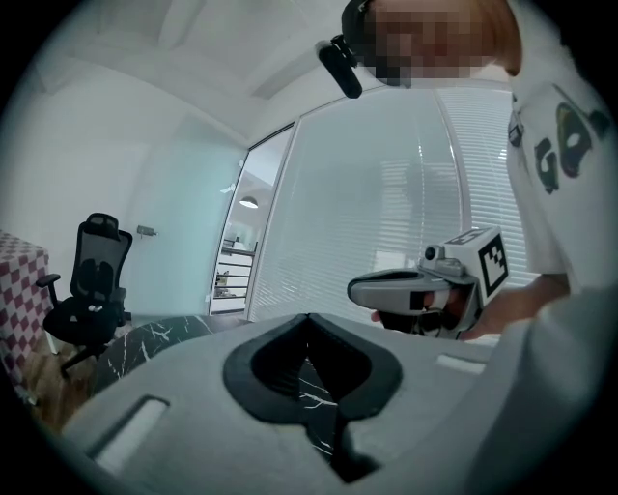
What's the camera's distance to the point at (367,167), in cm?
about 68.8cm

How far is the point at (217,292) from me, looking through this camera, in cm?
about 195.5cm

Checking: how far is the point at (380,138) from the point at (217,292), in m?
about 2.577m

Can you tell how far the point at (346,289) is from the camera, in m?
about 0.644m

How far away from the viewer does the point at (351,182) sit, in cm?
about 72.7cm

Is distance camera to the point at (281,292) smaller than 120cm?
yes

